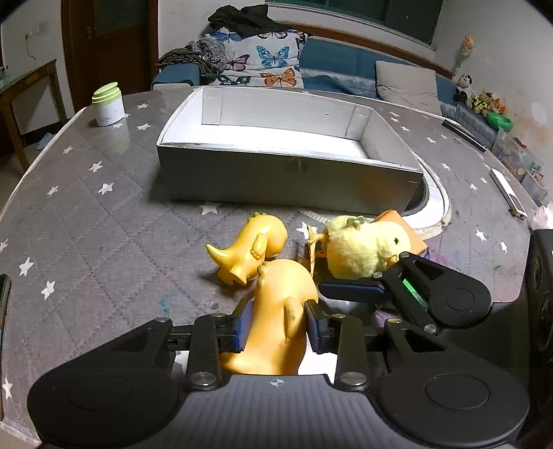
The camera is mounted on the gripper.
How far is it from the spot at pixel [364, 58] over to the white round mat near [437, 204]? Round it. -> 188 centimeters
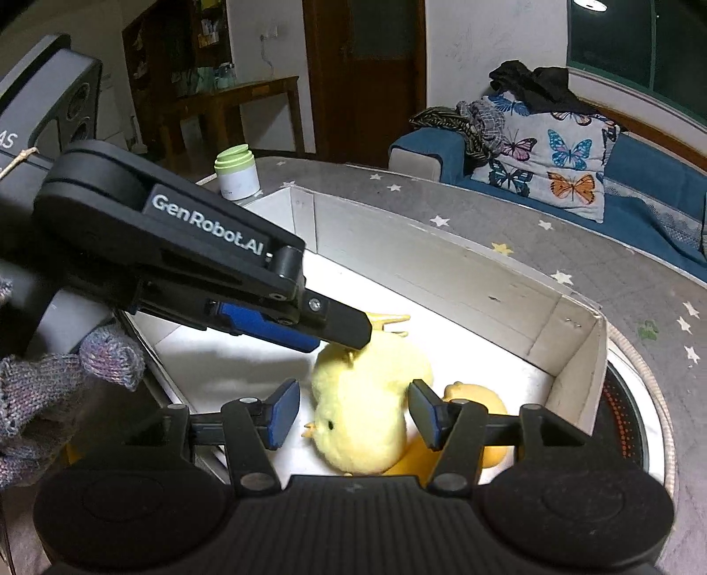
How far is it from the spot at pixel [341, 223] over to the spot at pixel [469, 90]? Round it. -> 171 centimeters
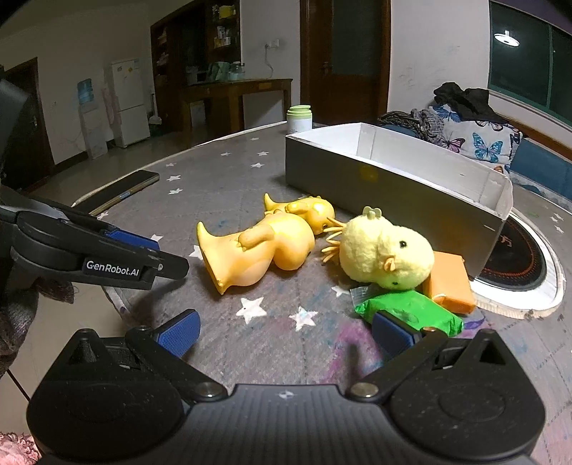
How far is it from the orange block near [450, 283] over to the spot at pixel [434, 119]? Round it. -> 153 centimeters
